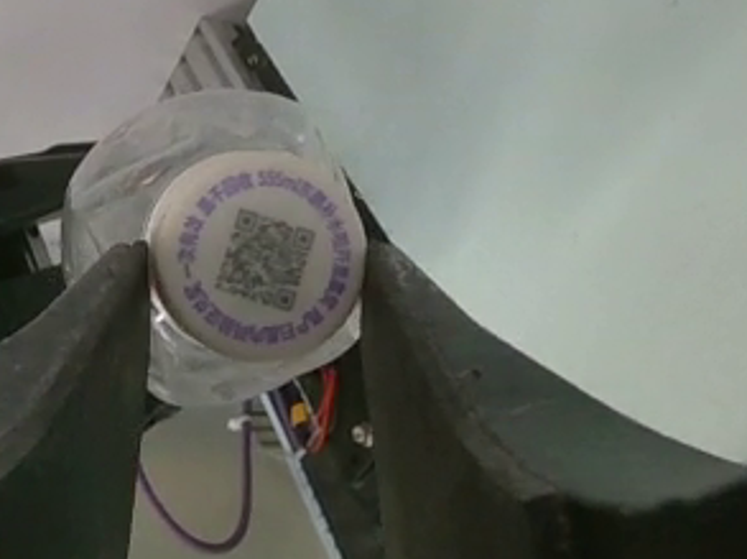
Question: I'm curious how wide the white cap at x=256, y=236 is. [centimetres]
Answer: 3.0cm

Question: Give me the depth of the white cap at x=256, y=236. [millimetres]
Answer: 139mm

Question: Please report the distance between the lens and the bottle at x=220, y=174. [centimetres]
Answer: 14.2cm

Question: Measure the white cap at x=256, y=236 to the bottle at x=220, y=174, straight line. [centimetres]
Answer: 1.0cm

